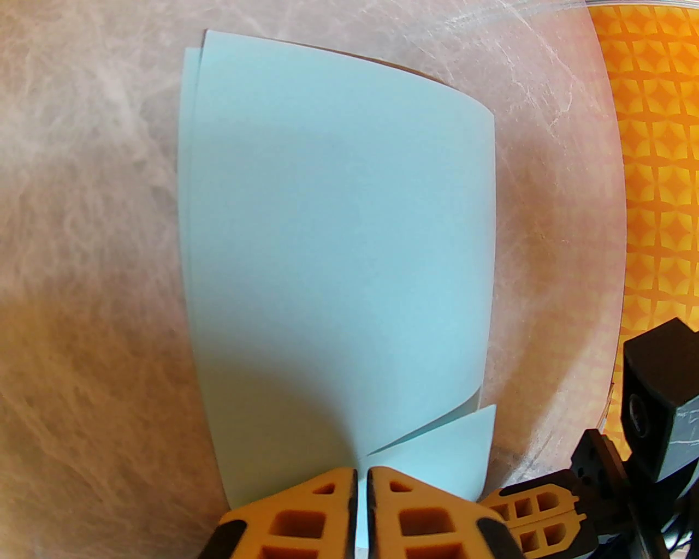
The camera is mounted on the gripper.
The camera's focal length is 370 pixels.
Operator: Is pixel (249, 516) in excess of 11 cm from the lens? (yes/no)
Robot: no
Operator: How far is pixel (363, 356) from me, looking through this camera (centimeters)? Tell me briefly.
Robot: From the lens, pixel (363, 356) is about 8.9 cm away.
Operator: camera to pixel (176, 324) distance pls
In centimeters, please. Tell me briefly.
Robot: In camera coordinates, pixel (176, 324) has a depth of 6.0 cm.
Operator: Which is closer to where the photo was taken from, pixel (50, 350) or pixel (497, 90)? Use a full sentence.
Robot: Comparing pixel (50, 350) and pixel (497, 90), the smaller distance from the camera belongs to pixel (50, 350).
Operator: Checking: how far is pixel (249, 516) from pixel (497, 90) (centimeters)? Use a full sentence.
Robot: The direct distance between pixel (249, 516) and pixel (497, 90) works out to 16.1 cm.
Operator: From where this photo was taken, how far away is pixel (522, 221) (centimeters)? Tell me briefly.
Robot: The photo places pixel (522, 221) at a depth of 14.3 cm.
